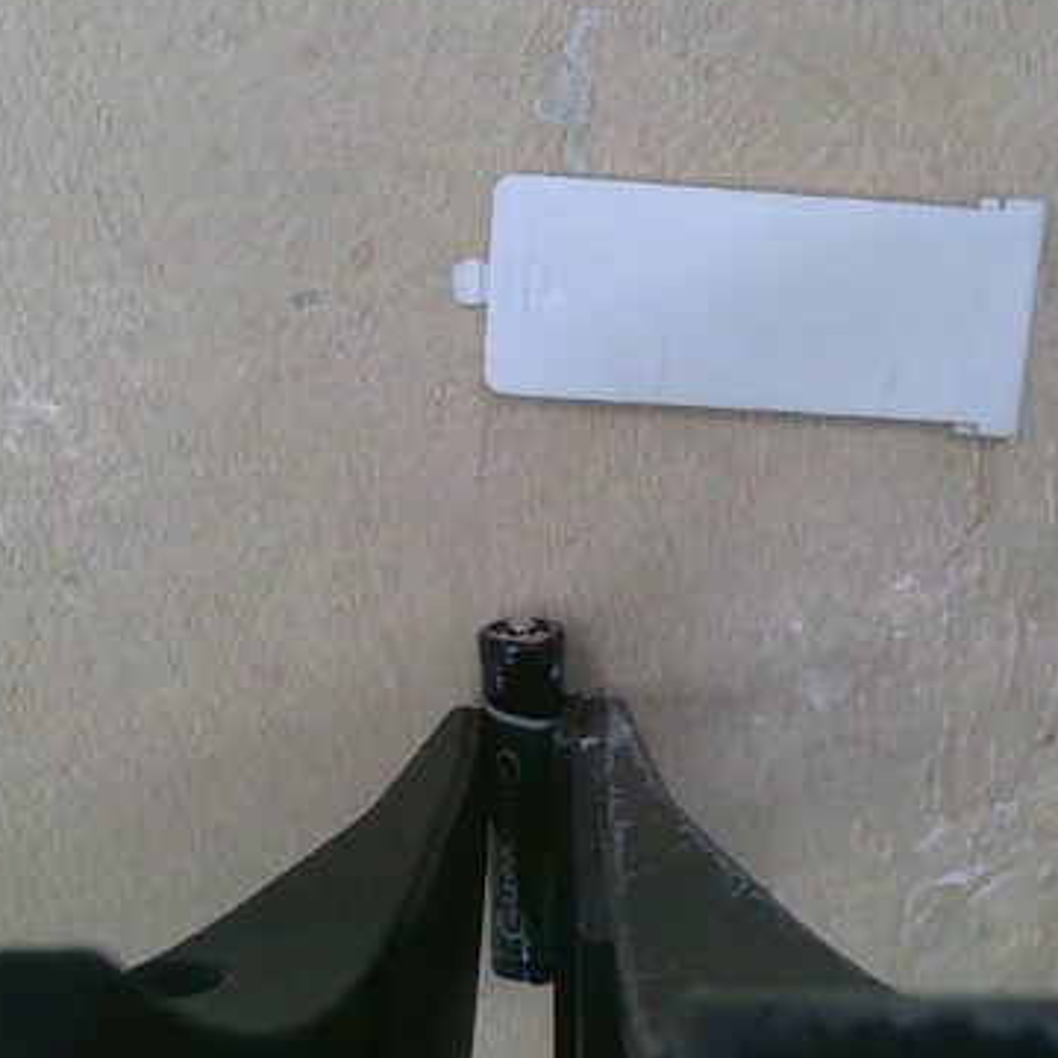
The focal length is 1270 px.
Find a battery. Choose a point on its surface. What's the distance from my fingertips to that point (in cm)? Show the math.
Where the fingertips would meet: at (542, 718), depth ≈ 14.8 cm
Battery: at (524, 639), depth ≈ 14.2 cm
Forward = object depth − fingertip depth = 14.2 − 14.8 = -0.6 cm
Right of the fingertips ≈ -0.2 cm
Down from the fingertips ≈ -1.0 cm
Distance = √(forward² + right² + down²) = √((-0.6)² + (-0.2)² + (-1.0)²) = 1.2 cm
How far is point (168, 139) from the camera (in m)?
0.135
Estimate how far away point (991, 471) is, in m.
0.149
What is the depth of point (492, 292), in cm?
13.8
